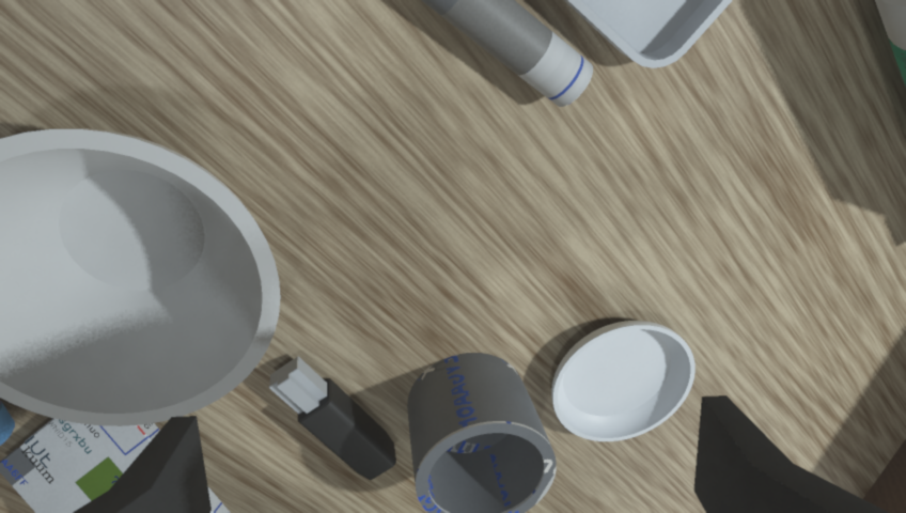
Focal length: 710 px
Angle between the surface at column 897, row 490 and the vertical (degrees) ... 0
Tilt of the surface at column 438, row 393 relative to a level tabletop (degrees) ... 88
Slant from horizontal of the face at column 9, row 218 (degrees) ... 58
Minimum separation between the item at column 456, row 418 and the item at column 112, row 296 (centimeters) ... 6
